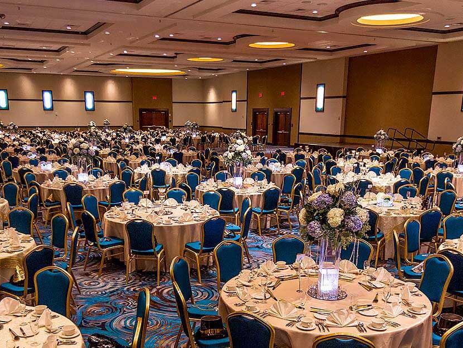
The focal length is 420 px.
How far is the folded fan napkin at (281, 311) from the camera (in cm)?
321.5
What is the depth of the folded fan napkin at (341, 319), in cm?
308.8
